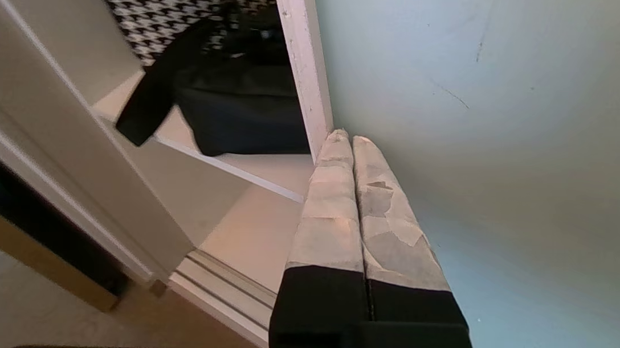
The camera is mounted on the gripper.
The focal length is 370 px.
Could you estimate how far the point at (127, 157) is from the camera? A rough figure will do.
About 26 inches
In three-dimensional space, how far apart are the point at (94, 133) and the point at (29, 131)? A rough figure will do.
About 4 inches
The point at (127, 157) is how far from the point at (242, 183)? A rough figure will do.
About 13 inches
